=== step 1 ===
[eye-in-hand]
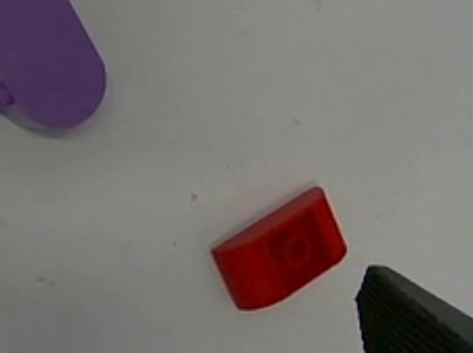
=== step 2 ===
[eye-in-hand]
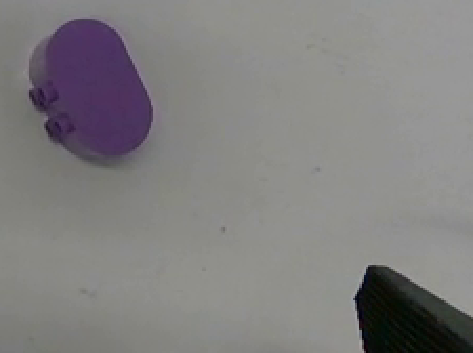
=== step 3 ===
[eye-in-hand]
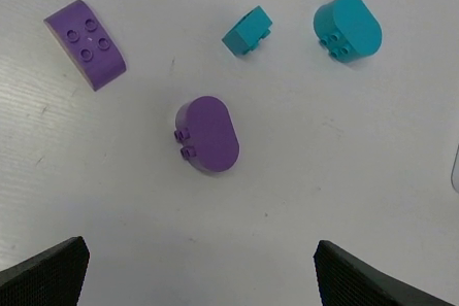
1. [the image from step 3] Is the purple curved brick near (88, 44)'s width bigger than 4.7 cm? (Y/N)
N
